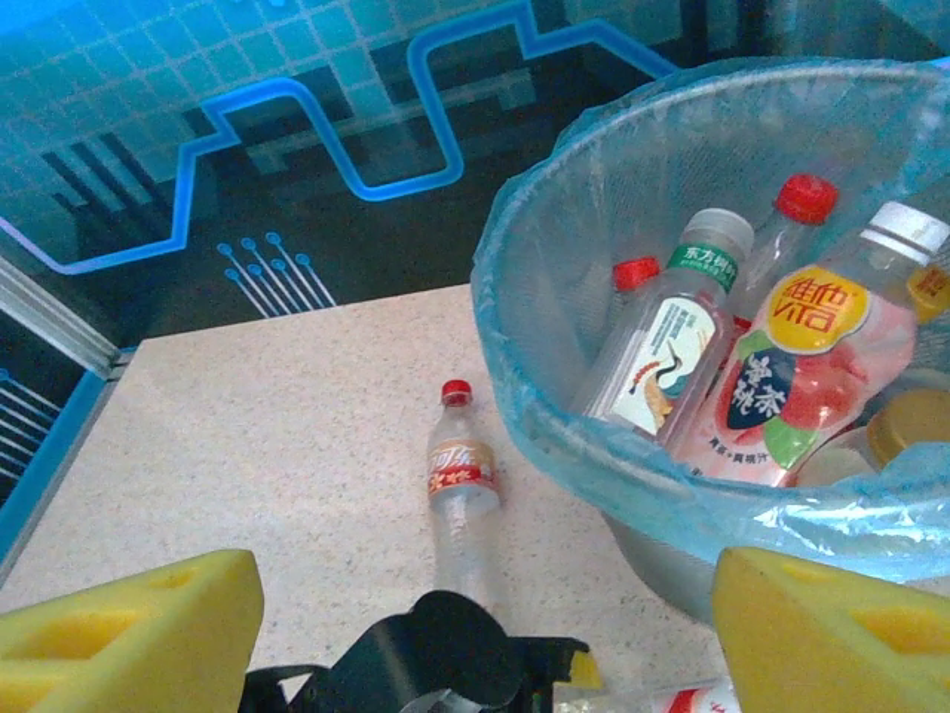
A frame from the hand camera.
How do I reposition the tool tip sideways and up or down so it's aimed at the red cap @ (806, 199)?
18.8 centimetres right, 0.9 centimetres up
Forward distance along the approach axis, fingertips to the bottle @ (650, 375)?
~20.2 centimetres
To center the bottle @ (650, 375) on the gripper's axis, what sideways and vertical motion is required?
8.8 centimetres right, 6.8 centimetres down
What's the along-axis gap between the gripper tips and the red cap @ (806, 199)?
~27.4 centimetres
